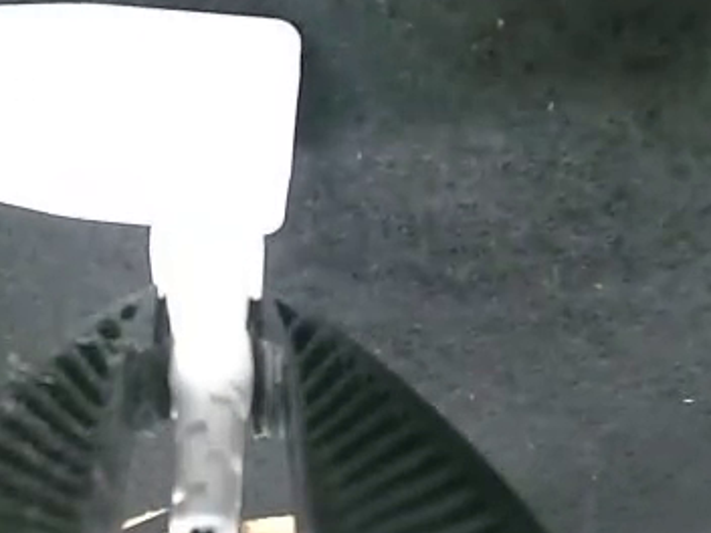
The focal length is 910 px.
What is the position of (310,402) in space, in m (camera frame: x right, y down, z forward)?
(-0.005, 0.016, 0.109)

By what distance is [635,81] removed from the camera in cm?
14.6

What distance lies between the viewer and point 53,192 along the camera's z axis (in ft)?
0.439

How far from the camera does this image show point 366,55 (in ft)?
0.461

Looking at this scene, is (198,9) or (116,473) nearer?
(116,473)

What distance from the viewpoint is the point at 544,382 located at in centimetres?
20.4

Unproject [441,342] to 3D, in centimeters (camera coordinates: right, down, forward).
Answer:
(1.7, 1.5, 19.3)

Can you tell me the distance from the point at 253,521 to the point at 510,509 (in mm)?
161

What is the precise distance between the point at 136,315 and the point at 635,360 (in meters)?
0.115

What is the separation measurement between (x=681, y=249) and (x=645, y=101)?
3.6 cm

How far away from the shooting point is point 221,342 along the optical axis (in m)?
0.125

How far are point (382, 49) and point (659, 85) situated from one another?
0.143 feet

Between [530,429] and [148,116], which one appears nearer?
[148,116]

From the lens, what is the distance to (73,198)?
0.440 feet

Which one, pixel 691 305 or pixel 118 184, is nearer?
pixel 118 184

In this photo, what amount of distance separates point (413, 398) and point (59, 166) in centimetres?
6.2

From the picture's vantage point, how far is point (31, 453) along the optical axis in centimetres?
9.6

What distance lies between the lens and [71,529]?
0.288 ft

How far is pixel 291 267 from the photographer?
0.574ft

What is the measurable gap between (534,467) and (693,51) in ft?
0.390

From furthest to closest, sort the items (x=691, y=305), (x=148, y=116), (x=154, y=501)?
1. (x=154, y=501)
2. (x=691, y=305)
3. (x=148, y=116)

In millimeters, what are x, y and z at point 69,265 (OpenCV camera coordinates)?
(-55, 0, 174)

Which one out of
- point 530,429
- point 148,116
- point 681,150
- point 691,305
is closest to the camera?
point 148,116
